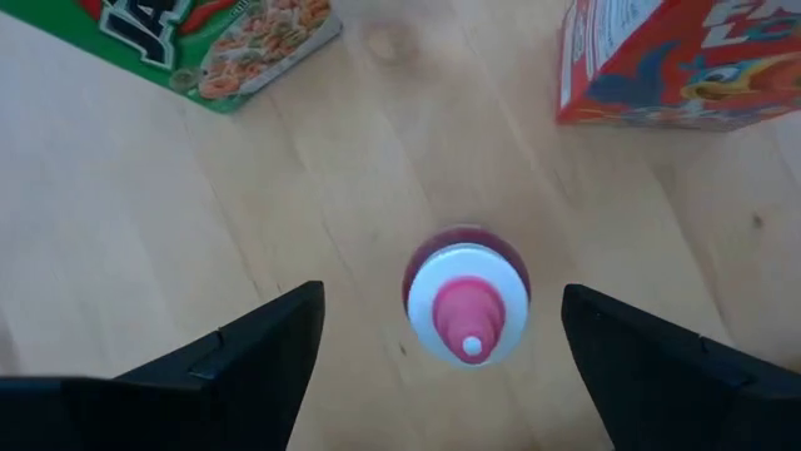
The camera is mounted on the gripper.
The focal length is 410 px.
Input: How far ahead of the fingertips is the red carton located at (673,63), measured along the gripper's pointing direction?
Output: 1.4cm
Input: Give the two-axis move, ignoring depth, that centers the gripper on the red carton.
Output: 5.8cm to the right, 6.0cm up
